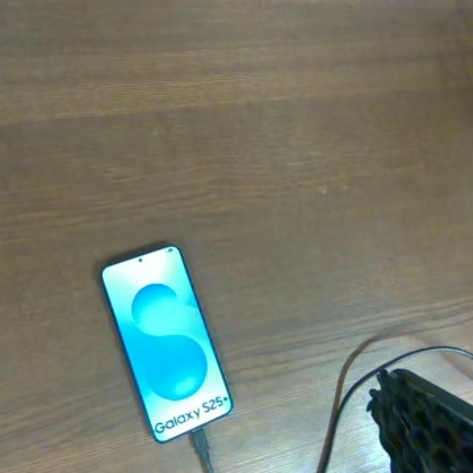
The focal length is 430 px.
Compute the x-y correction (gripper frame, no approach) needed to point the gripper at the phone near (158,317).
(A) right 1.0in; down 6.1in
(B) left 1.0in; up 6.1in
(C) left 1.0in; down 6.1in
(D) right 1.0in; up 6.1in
(C)
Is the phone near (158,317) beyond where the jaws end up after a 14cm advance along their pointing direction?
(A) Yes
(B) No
(A)
